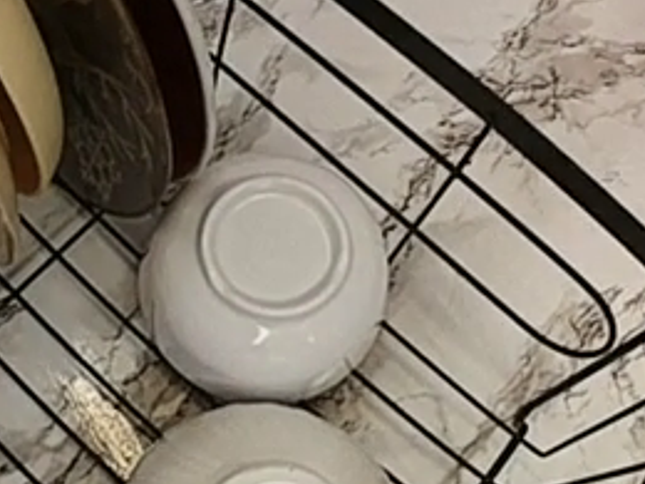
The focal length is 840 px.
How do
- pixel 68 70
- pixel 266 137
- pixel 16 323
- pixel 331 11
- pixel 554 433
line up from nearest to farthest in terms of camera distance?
pixel 68 70 < pixel 16 323 < pixel 554 433 < pixel 266 137 < pixel 331 11

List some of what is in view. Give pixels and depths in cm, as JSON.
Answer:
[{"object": "dark grey plate", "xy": [70, 8], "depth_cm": 26.3}]

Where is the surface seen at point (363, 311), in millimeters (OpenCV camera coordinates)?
(17, 28, 339)

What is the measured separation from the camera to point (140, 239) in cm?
39.9

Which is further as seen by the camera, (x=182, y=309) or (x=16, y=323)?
(x=16, y=323)

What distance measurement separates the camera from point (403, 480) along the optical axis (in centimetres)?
38.1

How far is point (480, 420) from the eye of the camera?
39.7cm

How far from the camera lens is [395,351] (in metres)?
0.40

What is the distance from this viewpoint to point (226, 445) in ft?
0.98

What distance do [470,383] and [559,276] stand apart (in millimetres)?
80

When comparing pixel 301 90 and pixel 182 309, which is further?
pixel 301 90

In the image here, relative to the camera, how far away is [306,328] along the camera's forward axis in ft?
1.07

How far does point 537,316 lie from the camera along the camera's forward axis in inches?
16.63

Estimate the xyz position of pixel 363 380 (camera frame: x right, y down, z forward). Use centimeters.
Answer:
(1.9, 6.5, 39.0)

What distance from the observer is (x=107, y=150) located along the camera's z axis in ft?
1.10

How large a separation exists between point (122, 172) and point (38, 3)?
88 mm

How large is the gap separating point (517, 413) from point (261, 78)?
0.22 m
